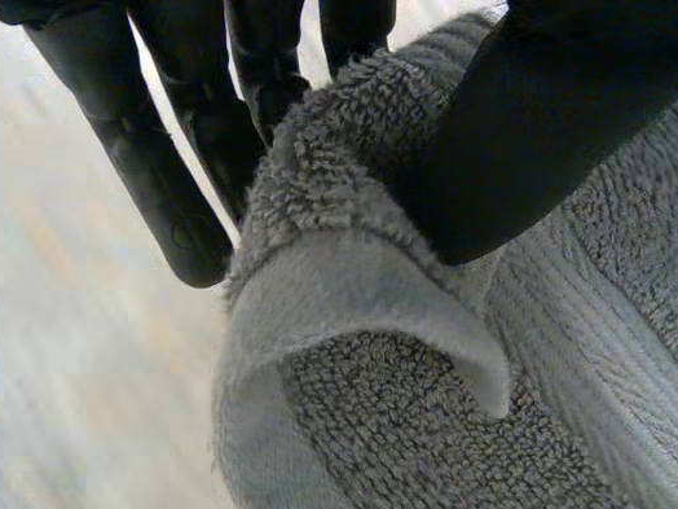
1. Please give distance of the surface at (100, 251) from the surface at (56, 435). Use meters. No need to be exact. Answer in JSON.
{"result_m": 0.19}
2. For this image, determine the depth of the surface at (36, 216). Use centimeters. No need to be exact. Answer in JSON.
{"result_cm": 54}
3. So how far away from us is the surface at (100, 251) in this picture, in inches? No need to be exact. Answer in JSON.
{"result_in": 21}
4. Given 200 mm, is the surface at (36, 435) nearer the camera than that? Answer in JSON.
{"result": false}
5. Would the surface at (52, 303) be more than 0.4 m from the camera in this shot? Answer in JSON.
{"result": true}
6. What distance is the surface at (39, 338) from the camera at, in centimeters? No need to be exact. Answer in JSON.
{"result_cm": 52}
